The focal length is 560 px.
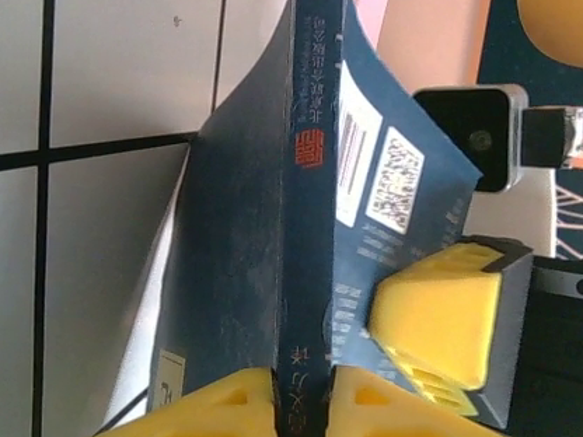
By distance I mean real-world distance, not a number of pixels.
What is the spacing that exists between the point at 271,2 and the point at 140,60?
11.7 cm

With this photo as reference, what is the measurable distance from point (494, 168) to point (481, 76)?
1.532 ft

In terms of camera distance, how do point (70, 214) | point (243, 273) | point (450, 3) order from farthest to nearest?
point (450, 3), point (70, 214), point (243, 273)

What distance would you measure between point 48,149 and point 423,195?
4.13 inches

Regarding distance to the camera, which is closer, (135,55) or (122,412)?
(135,55)

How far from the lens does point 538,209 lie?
0.234 meters

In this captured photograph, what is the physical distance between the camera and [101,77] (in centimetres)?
15.5

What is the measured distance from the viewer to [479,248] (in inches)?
7.33

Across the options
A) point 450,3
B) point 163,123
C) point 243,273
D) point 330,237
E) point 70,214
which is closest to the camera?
point 330,237

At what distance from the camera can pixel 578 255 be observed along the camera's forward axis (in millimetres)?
649

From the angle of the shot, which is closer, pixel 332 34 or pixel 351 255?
pixel 332 34

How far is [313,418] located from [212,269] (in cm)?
7.5

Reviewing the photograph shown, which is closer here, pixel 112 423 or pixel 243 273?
pixel 243 273

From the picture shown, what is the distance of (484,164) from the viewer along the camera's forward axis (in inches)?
8.51

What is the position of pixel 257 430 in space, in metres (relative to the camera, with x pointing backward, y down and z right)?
(-0.072, 0.027, -0.004)

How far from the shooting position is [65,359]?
0.540 feet

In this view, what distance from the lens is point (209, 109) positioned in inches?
8.86

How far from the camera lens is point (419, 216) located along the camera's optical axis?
165mm

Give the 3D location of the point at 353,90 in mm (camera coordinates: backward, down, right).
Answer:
(-124, -29, 14)

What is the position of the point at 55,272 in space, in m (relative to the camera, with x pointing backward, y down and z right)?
(-0.152, 0.015, -0.065)

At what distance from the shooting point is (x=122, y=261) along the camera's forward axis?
0.185 metres

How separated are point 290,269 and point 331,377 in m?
0.018

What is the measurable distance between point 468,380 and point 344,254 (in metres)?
0.055
